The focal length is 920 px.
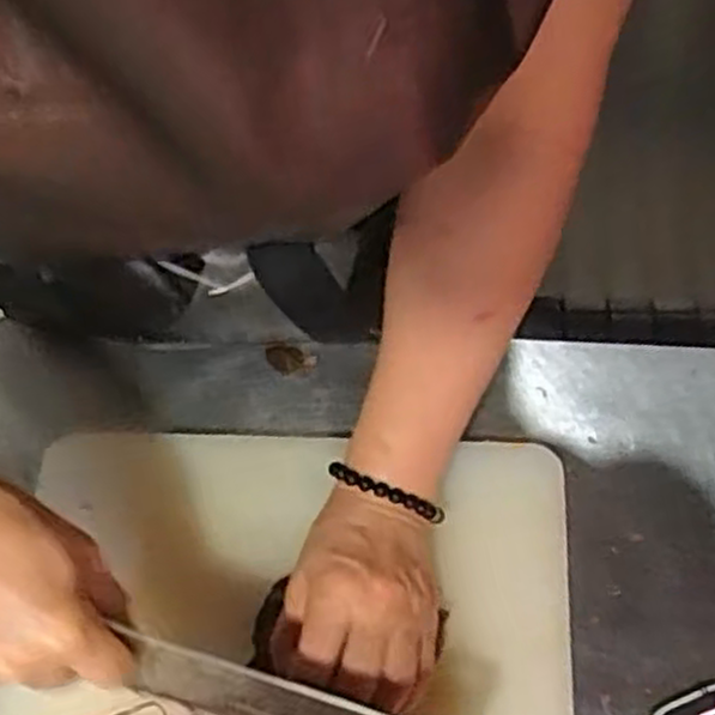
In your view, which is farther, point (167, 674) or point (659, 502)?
point (659, 502)

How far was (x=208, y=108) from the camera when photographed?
10.91 inches

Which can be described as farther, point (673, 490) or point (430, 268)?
point (673, 490)

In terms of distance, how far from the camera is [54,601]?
1.167 ft

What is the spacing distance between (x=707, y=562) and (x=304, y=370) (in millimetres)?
275

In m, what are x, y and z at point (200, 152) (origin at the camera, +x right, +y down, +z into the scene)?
(-0.046, -0.061, 0.296)

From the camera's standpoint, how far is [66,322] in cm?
58.5

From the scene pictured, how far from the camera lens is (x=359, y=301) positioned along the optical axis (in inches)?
20.49

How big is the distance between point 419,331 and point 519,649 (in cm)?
17.6

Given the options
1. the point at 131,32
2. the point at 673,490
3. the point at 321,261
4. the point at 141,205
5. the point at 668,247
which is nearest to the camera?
the point at 131,32

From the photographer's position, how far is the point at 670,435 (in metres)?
0.561

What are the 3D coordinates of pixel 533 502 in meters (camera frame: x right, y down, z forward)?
(0.099, 0.081, 0.507)

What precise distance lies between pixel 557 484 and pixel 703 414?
122 millimetres

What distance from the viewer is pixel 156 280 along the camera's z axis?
487 mm

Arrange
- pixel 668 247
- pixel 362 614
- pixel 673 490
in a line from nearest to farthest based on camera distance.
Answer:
1. pixel 362 614
2. pixel 673 490
3. pixel 668 247

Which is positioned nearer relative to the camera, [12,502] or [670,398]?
[12,502]

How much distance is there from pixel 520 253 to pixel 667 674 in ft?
0.820

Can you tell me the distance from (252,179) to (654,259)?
4.528 ft

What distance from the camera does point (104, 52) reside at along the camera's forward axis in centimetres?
26.8

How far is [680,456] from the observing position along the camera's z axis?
0.554 m

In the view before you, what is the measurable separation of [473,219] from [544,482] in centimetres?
18.5

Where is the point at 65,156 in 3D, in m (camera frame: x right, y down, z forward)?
(-0.088, -0.060, 0.306)

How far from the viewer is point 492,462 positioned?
0.515m
